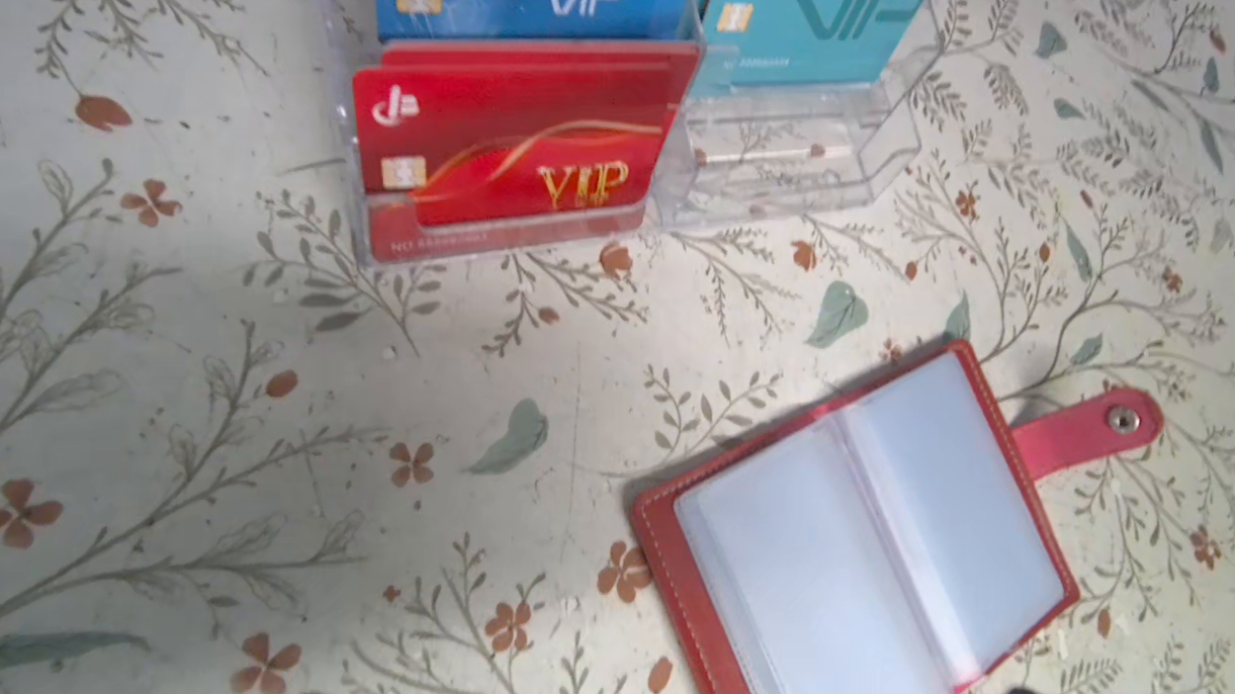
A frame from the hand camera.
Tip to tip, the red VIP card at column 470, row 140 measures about 0.09 m.
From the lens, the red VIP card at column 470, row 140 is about 0.17 m away.
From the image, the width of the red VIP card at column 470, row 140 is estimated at 0.04 m.
